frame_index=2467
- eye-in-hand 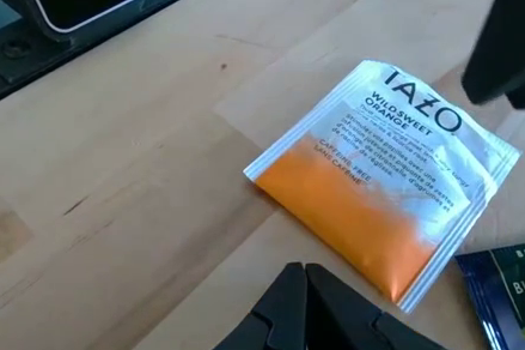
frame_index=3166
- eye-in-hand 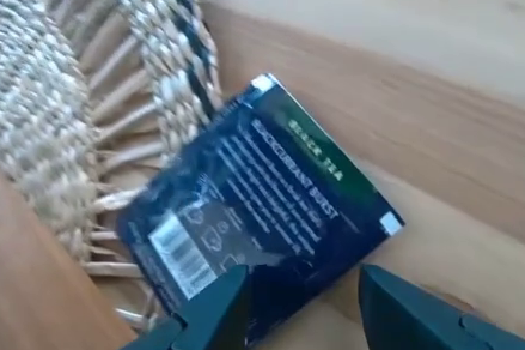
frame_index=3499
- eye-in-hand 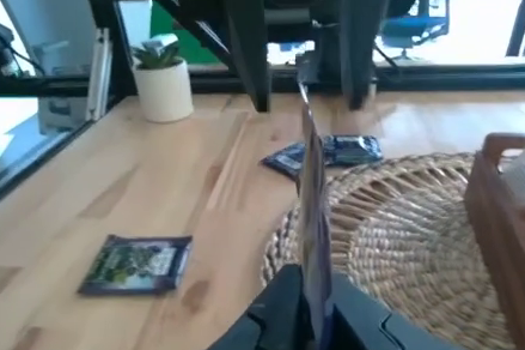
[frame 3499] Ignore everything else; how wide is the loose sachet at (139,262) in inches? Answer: 3.1
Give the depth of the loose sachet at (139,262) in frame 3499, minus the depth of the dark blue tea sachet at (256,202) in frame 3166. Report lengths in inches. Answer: 7.6
